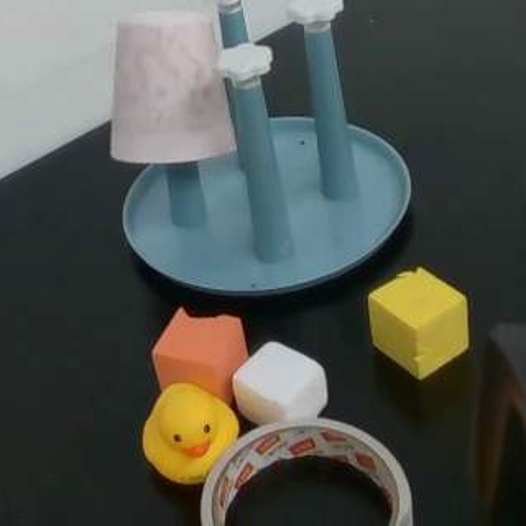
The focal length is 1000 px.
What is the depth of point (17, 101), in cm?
78.9
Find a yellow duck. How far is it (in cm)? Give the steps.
Pixel: (189, 431)
Edge pixels: (156, 470), (213, 398)
Span in the image = √((213 - 156)² + (470 - 398)²) = 92 px
Physical span ≈ 4.4 cm
Depth = focal length × physical span / span in the image = 1000 × 4.4 / 92 = 47.8 cm
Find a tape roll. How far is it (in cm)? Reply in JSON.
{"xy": [331, 439], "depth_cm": 47.5}
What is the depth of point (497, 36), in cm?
83.1
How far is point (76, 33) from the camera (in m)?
0.80
